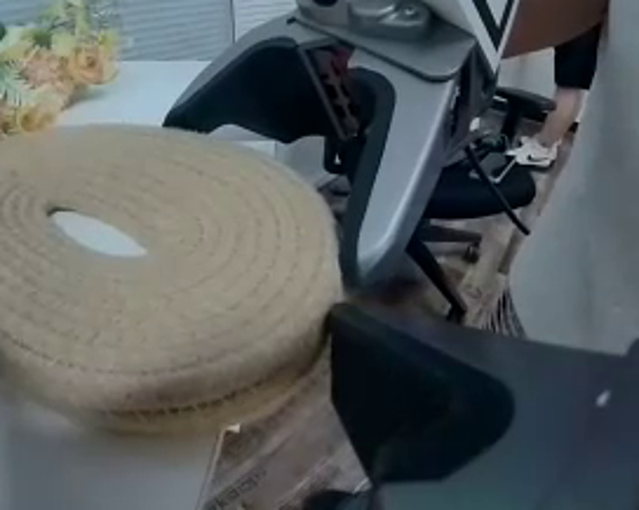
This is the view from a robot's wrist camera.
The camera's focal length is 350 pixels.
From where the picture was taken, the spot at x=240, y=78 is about 19 cm away.
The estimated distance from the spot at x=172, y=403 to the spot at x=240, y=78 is 18 cm.
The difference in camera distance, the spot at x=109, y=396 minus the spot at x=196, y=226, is -5 cm.
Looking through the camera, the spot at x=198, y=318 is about 12 cm away.
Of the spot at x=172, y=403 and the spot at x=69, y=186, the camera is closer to the spot at x=172, y=403.
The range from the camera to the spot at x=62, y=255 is 10 cm.
